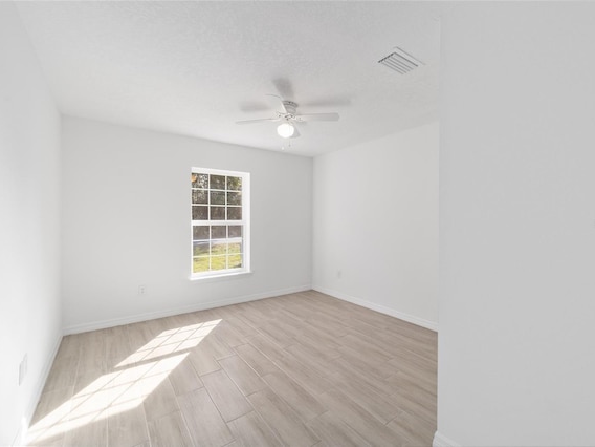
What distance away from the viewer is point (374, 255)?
4081 millimetres

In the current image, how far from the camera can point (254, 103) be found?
8.92 feet

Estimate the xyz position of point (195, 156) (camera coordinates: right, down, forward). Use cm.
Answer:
(-149, -97, 390)

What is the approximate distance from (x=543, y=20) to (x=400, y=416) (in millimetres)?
2309

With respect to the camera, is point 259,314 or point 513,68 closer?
point 513,68

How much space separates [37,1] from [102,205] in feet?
7.47

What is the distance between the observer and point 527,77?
1.21 m

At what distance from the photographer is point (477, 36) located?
1376 mm

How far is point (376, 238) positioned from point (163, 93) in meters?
3.22

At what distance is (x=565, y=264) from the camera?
111 cm

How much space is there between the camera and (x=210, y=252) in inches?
167

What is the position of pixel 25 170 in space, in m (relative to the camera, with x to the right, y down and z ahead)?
(-1.71, -0.33, 1.68)

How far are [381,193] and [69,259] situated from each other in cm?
407

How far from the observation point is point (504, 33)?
1278 millimetres

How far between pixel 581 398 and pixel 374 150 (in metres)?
3.47

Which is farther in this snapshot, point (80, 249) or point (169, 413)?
point (80, 249)

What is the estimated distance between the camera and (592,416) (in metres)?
1.04

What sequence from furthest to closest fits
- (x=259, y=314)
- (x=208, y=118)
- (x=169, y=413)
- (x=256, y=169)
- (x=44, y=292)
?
(x=256, y=169)
(x=259, y=314)
(x=208, y=118)
(x=44, y=292)
(x=169, y=413)

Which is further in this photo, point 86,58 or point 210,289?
point 210,289

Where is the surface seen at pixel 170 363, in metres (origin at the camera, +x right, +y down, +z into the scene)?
(-1.18, 1.30, 2.48)

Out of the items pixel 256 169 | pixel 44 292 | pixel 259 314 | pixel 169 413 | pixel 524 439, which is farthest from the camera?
pixel 256 169

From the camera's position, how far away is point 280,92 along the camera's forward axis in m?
2.47

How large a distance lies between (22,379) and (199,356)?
1.29 metres
